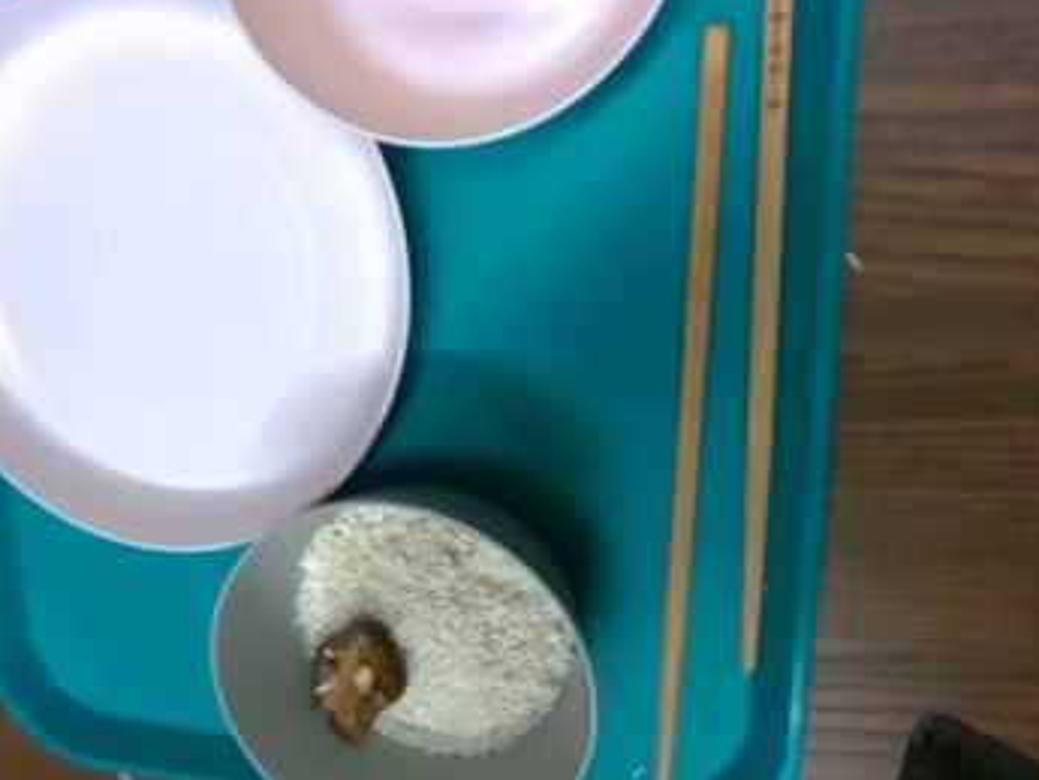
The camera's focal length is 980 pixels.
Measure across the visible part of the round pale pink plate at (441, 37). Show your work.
True span ≈ 10.5 cm
Edges: (233, 7), (658, 7)
Span in pixels = 658 - 233 = 425 px
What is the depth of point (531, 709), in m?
0.320
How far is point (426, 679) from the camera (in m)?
0.319
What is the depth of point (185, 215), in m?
0.313
